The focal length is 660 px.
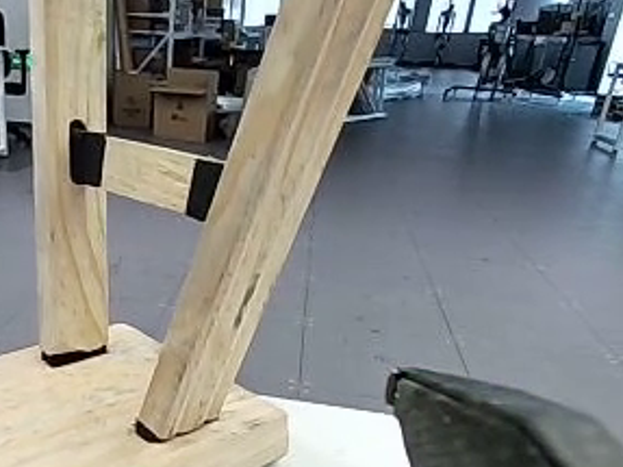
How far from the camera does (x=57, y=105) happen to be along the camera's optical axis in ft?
0.994

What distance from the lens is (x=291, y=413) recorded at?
360 mm

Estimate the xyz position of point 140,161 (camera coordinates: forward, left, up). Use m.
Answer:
(0.286, 0.073, 0.032)

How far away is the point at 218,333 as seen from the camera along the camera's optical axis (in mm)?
255

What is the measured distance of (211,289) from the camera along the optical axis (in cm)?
24.5

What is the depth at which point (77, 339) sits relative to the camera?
0.333 metres

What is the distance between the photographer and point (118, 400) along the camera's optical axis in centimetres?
29.9

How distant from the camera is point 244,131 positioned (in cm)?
23.0

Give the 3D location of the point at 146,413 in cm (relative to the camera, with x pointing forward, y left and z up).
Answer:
(27.3, 7.0, -7.7)

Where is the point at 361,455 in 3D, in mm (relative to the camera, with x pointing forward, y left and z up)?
(331, -26, -110)

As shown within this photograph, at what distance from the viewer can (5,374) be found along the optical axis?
30.8 cm

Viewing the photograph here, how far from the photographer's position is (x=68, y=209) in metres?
0.314
